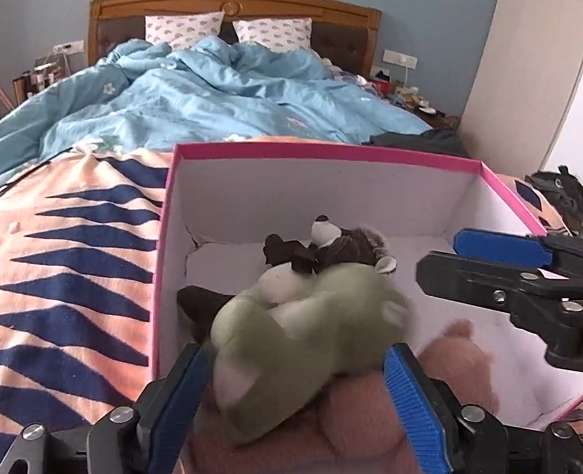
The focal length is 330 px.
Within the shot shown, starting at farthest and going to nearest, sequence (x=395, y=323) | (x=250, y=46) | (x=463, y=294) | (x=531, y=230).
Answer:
(x=250, y=46)
(x=531, y=230)
(x=395, y=323)
(x=463, y=294)

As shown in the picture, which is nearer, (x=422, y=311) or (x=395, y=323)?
(x=395, y=323)

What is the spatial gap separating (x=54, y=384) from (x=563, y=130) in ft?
6.958

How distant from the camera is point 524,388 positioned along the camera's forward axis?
0.219m

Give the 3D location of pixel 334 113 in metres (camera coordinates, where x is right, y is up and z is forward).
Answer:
(0.129, 0.376, 0.948)

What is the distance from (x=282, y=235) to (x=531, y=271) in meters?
0.233

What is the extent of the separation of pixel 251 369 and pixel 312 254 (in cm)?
11.5

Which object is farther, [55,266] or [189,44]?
[189,44]

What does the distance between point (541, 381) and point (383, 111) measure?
3.423ft

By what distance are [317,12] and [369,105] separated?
1017mm

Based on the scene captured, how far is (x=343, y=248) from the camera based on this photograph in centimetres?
22.8

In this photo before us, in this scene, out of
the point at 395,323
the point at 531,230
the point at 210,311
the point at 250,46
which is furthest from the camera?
the point at 250,46

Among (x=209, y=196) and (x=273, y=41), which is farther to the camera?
(x=273, y=41)

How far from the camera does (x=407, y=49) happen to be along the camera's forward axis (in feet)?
6.045

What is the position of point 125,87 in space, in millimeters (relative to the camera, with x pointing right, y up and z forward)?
(-638, 590, 1068)

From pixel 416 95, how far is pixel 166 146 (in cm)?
191.5

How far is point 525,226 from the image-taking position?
244 mm

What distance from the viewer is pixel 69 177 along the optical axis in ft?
1.239

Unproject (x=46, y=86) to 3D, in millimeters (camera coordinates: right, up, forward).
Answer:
(-1539, 991, 1494)

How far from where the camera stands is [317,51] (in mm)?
1740

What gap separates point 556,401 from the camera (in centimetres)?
18.8

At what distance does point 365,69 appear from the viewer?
6.026ft

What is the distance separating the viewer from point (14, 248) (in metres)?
0.264
